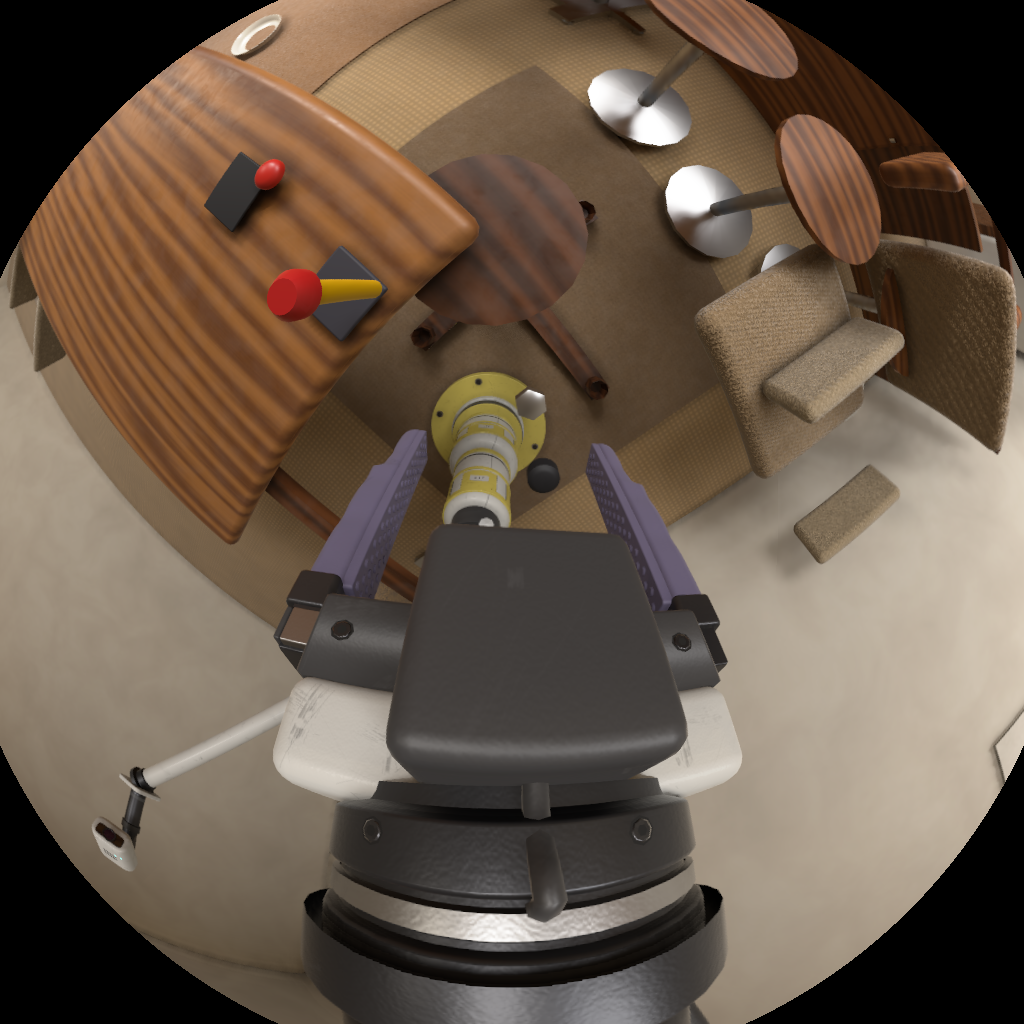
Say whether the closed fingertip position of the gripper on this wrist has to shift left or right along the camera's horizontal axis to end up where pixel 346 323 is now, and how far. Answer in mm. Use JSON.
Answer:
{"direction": "left", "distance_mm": 197}

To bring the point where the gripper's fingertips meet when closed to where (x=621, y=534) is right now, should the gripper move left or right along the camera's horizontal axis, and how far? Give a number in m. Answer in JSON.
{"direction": "right", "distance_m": 0.041}

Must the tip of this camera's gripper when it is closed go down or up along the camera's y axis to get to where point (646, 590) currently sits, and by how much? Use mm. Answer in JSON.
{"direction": "down", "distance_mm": 54}

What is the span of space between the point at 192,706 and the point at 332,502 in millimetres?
1836

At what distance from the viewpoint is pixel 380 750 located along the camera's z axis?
39 millimetres

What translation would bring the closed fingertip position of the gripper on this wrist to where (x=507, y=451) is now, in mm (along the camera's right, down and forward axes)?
(-11, -140, 778)

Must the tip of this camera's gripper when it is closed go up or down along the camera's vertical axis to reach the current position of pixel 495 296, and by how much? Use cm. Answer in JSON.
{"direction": "up", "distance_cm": 25.7}

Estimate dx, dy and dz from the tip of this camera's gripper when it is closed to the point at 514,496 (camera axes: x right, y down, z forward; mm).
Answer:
(12, -35, 1255)

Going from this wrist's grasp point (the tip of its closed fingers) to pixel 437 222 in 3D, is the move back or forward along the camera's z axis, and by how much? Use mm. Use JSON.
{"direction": "forward", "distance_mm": 116}

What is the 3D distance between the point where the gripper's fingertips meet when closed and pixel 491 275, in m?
0.35

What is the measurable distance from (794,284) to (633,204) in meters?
0.63

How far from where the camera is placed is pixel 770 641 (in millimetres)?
872

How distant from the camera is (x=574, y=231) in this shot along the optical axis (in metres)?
0.33

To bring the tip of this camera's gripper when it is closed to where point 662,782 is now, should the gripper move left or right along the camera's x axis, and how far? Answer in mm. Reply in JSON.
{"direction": "right", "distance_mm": 25}

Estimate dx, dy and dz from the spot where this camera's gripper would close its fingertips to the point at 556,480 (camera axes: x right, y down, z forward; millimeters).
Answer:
(60, -11, 277)

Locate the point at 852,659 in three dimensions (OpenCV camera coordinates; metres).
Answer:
(1.069, 0.463, 0.602)

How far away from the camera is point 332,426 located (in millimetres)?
1219

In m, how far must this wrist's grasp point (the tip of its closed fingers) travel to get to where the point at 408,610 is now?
0.12

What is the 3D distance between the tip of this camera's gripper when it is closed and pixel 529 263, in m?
0.36

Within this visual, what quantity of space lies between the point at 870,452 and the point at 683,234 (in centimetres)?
120.7
